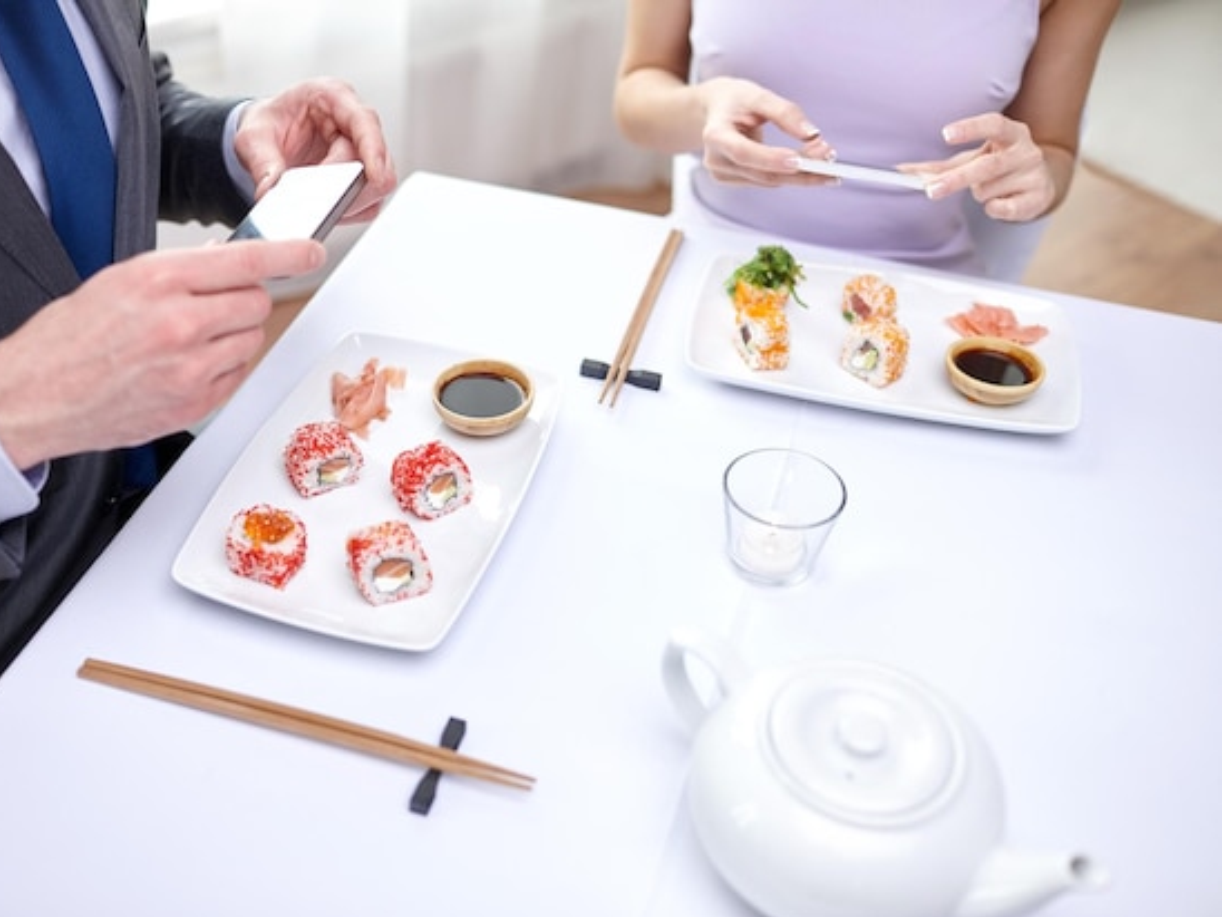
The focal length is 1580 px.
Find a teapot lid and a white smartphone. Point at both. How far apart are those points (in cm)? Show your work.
Teapot lid: pixel (864, 744), depth ≈ 68.0 cm
White smartphone: pixel (304, 204), depth ≈ 91.0 cm
Gap across the image ≈ 38.4 cm
Depth gap = 91.0 - 68.0 = 23.0 cm
Distance = sqrt(gap across the image^2 + depth gap^2) = sqrt(38.4^2 + 23.0^2) = 44.8 cm
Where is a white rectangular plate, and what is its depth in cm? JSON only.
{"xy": [924, 349], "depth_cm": 103.5}
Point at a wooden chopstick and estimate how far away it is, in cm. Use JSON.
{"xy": [297, 721], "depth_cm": 78.1}
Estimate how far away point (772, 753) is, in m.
0.69
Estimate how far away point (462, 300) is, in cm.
107.3
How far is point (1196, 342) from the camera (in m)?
1.06
